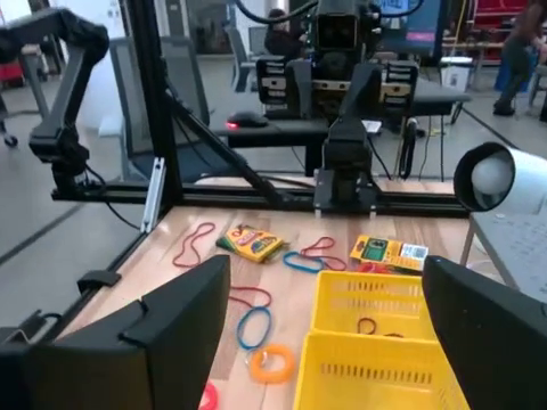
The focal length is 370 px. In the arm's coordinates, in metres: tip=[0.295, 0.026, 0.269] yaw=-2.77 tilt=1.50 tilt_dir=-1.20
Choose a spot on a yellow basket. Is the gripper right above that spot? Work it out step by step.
Yellow basket: pixel (364, 371)
Where the gripper would land: below the image
Gap right in the image ≈ 0.062 m
Gap up in the image ≈ 0.195 m
Image right, in the arm's axes = (cos(yaw), sin(yaw)) = (cos(-2.77), sin(-2.77)) = (-0.932, -0.363)
Image up, in the arm's axes = (-sin(yaw), cos(yaw)) = (0.363, -0.932)
Move = gap right * image right + gap up * image up = 0.062 * (-0.932, -0.363) + 0.195 * (0.363, -0.932) = (0.013, -0.204) m
Goal = tip + move = (0.295, 0.026) + (0.013, -0.204) = (0.308, -0.178) m
Distance to move = sqrt(0.013^2 + (-0.204)^2) = 0.204 m
Lined up (within 0.02 m)? 0.204 >= 0.02, so no
